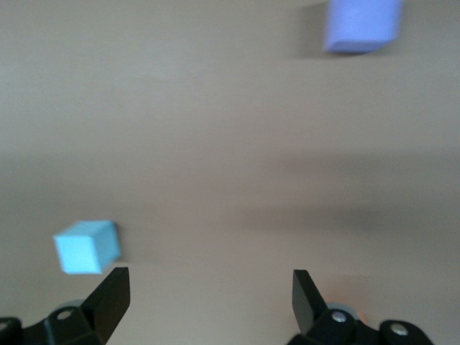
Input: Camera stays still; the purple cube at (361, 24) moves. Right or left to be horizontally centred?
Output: left
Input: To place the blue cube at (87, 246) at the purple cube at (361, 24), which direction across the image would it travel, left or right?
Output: right
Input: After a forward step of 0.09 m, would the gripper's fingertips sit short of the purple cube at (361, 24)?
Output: yes
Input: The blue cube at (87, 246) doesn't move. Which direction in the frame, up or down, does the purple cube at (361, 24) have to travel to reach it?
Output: down
